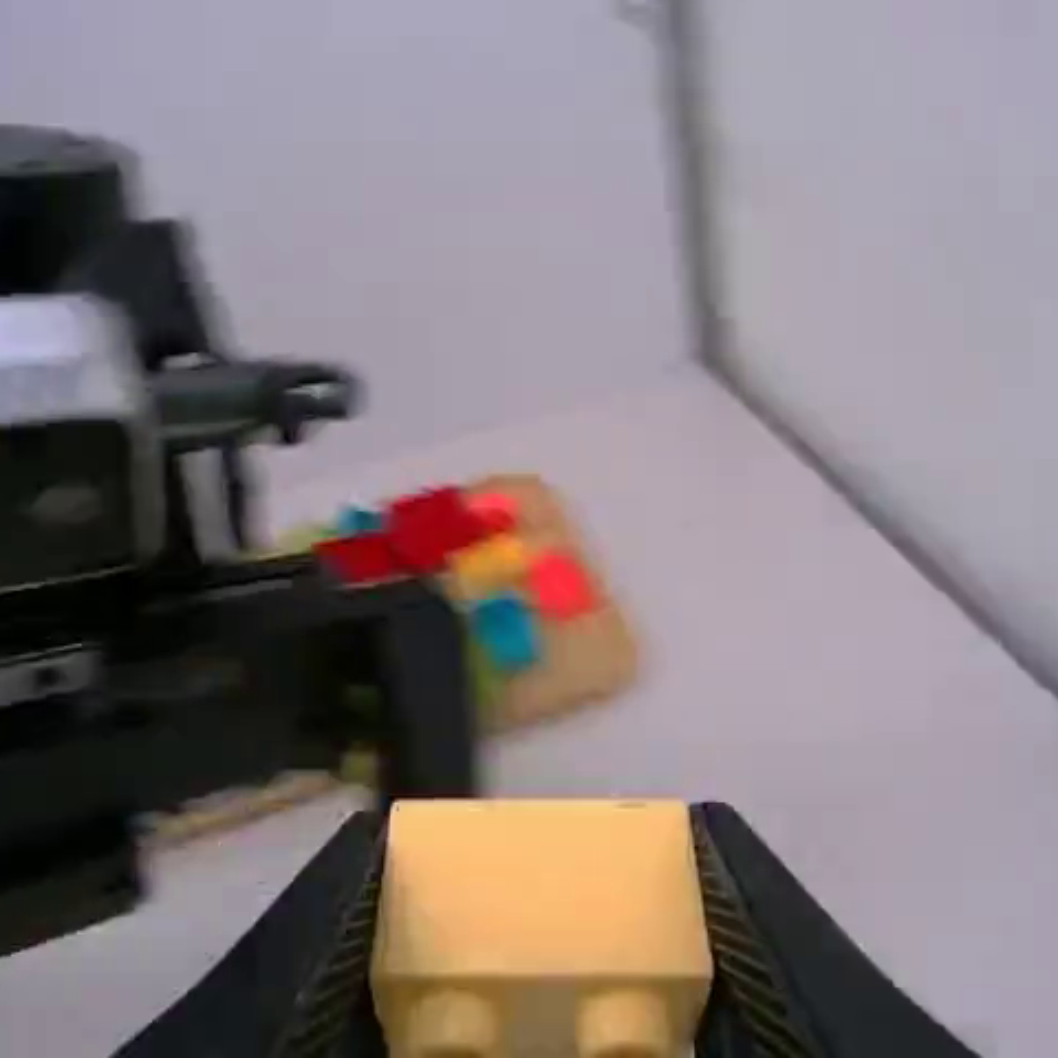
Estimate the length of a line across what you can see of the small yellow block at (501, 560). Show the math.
Real span ≈ 5.5 cm
Edge pixels: (455, 579), (528, 550)
Span in pixels = √((528 - 455)² + (579 - 550)²) = 79 px
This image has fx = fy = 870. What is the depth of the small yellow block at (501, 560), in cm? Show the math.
Distance from the camera = focal length · real span / span in pixels = 870 · 5.5 / 79 = 60.6 cm
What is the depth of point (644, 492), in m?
0.661
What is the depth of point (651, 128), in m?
0.734
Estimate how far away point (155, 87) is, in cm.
62.4
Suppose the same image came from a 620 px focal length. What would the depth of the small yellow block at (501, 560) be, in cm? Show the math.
Distance from the camera = focal length · real span / span in pixels = 620 · 5.5 / 79 = 43.2 cm
